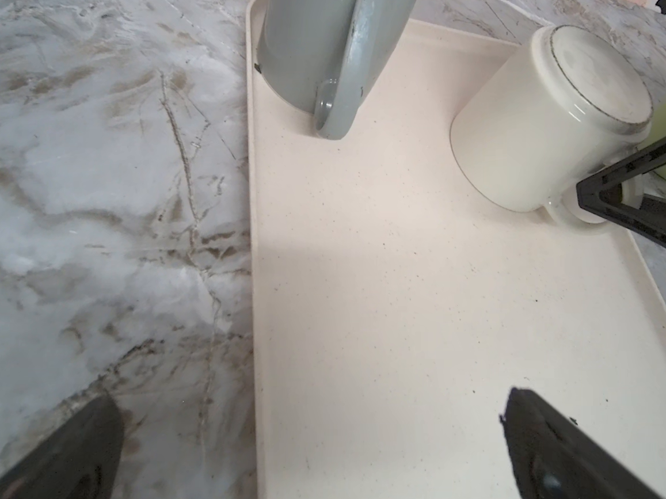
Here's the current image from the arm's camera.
To wedge a folded napkin into the gap between the white mug near (x=559, y=114) and the handle near (x=340, y=95), which side of the handle near (x=340, y=95) should it go against, from the camera's view: left or right? Return JSON.
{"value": "right"}
Pushing the white mug near (x=559, y=114) away from the handle near (x=340, y=95): left or right, camera view? Return JSON.
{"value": "right"}
